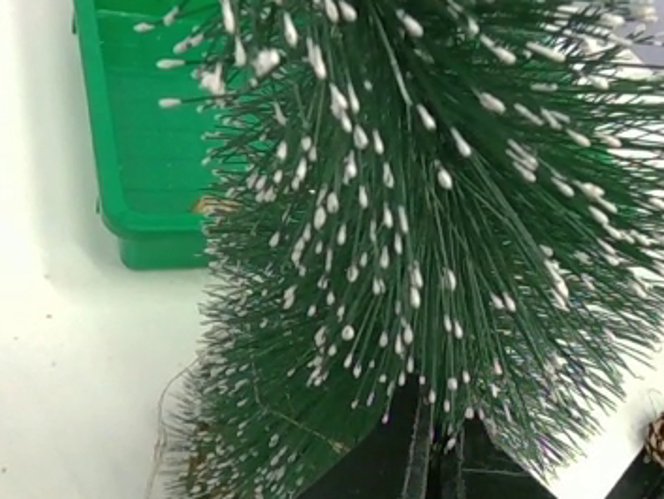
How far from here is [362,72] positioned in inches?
4.41

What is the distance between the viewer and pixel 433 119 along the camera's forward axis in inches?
4.47

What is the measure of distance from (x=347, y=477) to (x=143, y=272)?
372 millimetres

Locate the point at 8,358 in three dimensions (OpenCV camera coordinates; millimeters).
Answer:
(-164, 56, 394)

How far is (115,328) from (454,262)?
0.33m

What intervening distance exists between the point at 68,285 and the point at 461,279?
1.136 ft

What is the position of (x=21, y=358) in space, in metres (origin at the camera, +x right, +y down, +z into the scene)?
(-0.158, 0.057, 0.396)

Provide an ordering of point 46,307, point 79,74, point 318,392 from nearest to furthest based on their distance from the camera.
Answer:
point 318,392, point 46,307, point 79,74

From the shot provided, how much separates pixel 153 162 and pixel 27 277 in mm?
113

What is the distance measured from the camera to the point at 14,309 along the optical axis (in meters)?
0.41

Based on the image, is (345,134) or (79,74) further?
(79,74)

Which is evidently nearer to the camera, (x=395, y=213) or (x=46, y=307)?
(x=395, y=213)

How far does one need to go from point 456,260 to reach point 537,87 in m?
0.03

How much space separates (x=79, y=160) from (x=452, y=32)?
1.332 ft

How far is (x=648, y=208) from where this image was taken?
12.4 centimetres

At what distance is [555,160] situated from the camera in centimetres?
12.0

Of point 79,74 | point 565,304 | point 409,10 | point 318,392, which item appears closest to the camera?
point 409,10

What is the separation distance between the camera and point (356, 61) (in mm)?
111

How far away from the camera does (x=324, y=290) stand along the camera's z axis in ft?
0.47

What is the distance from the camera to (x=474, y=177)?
11.7 cm

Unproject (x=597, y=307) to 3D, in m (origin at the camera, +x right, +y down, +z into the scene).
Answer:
(0.049, 0.011, 0.132)

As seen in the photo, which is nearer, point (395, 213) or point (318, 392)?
point (395, 213)

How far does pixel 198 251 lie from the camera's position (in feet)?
1.42
